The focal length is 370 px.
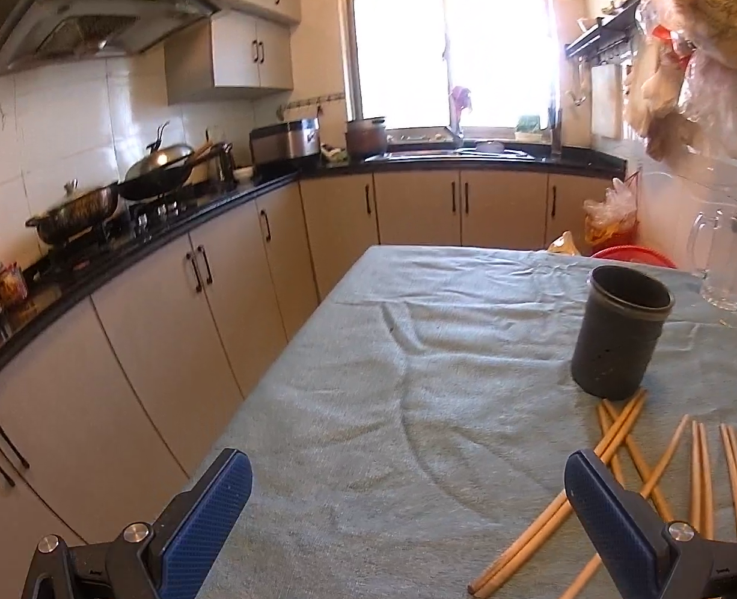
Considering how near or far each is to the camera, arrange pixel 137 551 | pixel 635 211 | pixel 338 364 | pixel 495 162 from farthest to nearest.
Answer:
pixel 495 162, pixel 635 211, pixel 338 364, pixel 137 551

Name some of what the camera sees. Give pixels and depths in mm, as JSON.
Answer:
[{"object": "dark round utensil holder", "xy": [620, 331], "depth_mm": 247}, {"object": "blue-green tablecloth", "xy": [389, 473], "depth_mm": 244}]

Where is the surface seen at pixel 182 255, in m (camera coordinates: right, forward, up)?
(-0.547, 0.987, 0.140)

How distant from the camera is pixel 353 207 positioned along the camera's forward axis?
5.383 ft

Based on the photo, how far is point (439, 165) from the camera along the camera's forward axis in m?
1.453

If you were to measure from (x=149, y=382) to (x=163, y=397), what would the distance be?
7.3cm

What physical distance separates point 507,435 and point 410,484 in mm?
88

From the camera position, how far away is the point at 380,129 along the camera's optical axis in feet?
5.943

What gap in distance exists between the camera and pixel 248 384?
4.367 feet

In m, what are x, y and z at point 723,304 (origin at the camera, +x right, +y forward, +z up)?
(0.559, 0.386, 0.016)

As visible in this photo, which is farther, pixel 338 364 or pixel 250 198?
pixel 250 198

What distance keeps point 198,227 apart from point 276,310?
57.0 centimetres

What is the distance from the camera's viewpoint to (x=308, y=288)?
1.815m

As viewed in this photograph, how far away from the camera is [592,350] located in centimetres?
27.5

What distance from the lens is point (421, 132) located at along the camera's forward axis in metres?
1.984

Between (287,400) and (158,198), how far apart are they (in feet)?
3.981

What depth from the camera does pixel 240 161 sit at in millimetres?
1985

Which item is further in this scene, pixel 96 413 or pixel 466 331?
pixel 96 413
